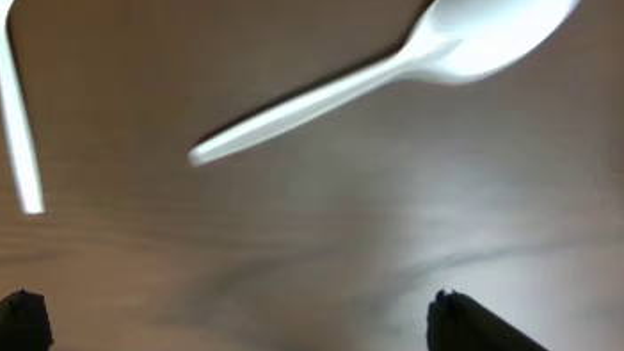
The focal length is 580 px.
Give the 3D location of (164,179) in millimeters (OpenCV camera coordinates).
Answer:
(-72, 2, 274)

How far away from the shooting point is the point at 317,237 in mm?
278

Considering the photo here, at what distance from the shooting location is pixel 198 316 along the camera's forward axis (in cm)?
30.5

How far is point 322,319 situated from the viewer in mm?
296

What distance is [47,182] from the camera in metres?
0.282

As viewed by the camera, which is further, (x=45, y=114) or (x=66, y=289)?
(x=66, y=289)

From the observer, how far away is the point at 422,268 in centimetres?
27.8

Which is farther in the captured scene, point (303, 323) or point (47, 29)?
point (303, 323)

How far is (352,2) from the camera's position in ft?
0.759

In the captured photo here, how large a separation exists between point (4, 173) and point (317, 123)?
0.166 meters

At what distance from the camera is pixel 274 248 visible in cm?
28.3

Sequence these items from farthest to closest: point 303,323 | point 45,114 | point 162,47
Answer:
1. point 303,323
2. point 45,114
3. point 162,47

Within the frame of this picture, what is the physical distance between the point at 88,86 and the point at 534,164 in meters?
0.199

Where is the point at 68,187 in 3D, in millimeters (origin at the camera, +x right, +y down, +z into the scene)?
(-124, 7, 282)

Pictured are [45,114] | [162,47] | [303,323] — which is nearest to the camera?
[162,47]

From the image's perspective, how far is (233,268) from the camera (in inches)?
11.43

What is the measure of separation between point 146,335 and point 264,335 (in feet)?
0.216

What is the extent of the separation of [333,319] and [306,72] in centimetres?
12.5

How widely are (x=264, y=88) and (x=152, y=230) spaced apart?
0.096 metres

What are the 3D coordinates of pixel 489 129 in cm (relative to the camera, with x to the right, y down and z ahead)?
(7.2, -2.0, 24.8)

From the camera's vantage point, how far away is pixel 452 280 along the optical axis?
0.279m

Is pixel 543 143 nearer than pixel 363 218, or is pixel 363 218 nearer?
pixel 543 143
